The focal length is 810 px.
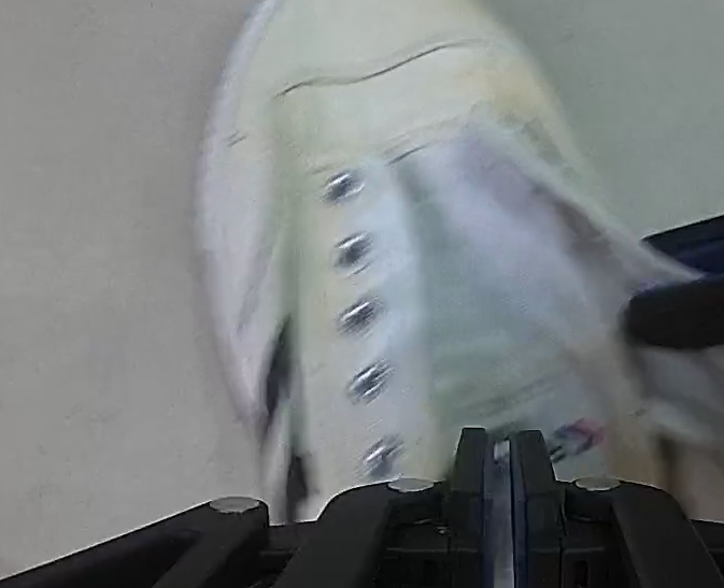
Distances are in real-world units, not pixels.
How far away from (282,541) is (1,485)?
137 mm

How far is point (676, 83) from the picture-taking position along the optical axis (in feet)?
0.932

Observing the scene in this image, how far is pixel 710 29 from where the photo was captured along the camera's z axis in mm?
300

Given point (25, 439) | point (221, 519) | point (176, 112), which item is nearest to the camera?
point (221, 519)

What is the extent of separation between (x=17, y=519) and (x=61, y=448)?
0.023 meters

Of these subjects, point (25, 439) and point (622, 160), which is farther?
point (622, 160)

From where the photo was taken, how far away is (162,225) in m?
0.239

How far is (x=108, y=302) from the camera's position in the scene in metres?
0.226

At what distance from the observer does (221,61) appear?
10.52 inches

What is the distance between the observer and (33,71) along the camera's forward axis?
0.850 ft

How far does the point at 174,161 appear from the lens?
0.815 feet

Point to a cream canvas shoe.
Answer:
(377,116)

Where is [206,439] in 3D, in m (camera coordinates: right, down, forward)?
(-0.042, 0.038, 0.213)

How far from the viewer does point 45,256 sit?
231 mm

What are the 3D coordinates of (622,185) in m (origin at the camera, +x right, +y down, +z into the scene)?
(0.086, -0.036, 0.260)

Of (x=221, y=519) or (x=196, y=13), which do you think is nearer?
(x=221, y=519)

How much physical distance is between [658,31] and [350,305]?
0.631ft
